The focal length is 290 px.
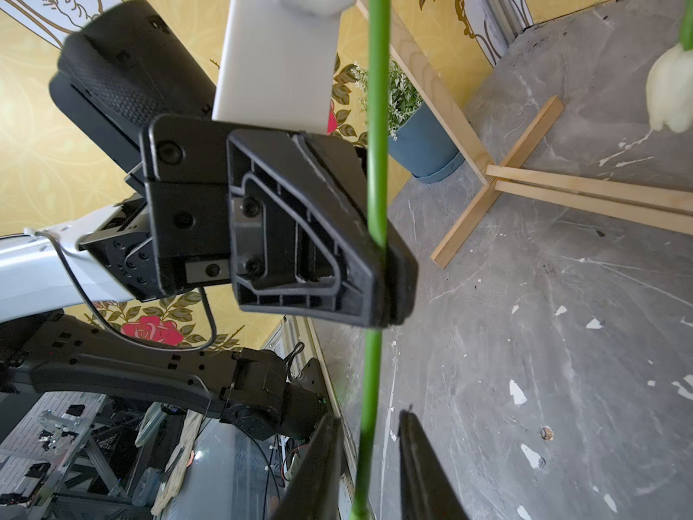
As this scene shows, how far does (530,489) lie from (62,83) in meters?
0.39

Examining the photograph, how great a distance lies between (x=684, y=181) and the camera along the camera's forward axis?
0.25 metres

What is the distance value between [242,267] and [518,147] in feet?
1.38

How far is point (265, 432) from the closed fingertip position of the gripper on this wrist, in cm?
35.5

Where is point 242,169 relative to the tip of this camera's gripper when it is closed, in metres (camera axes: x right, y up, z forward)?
(-0.044, 0.082, 0.015)

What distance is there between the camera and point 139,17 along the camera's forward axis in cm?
14.5

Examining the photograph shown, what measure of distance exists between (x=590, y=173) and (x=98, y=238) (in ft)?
1.56

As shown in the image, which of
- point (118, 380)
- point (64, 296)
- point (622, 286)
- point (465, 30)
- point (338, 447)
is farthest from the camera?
point (465, 30)

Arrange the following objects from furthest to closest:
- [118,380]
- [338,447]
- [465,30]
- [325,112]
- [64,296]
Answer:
[465,30] → [118,380] → [64,296] → [325,112] → [338,447]

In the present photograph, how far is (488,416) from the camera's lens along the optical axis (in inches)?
10.70

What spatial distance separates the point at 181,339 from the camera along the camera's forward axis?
66.8cm

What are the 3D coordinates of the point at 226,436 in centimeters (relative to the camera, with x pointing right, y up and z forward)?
(-25.4, -35.2, 63.9)

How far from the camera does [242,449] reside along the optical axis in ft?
1.86

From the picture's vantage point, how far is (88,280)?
0.26m

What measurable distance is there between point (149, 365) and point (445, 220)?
1.423 ft

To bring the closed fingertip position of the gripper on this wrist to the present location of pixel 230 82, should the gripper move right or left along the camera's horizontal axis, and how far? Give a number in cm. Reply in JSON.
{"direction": "left", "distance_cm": 5.1}

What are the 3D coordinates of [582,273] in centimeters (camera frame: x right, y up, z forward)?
(23.0, -1.2, 27.2)

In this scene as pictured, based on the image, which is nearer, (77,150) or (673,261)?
(673,261)

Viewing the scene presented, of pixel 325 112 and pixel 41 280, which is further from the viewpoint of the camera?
pixel 41 280

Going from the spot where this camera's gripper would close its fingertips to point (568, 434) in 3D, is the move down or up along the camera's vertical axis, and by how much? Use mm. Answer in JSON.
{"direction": "down", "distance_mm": 78}

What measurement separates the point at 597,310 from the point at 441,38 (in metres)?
0.60

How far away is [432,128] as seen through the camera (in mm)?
464

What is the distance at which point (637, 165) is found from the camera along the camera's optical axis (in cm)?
28.4

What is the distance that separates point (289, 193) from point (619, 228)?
32.7 cm

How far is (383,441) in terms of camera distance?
344mm

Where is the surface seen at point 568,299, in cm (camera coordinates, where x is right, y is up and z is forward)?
(21.4, -3.5, 26.9)

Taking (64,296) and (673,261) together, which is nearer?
(673,261)
